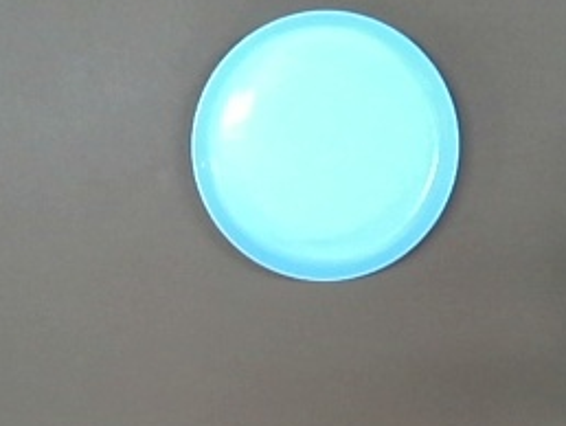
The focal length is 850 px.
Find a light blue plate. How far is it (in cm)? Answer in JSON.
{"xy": [325, 137], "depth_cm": 60.0}
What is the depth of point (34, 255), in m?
0.629
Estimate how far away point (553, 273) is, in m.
0.618
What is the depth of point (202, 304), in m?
0.630
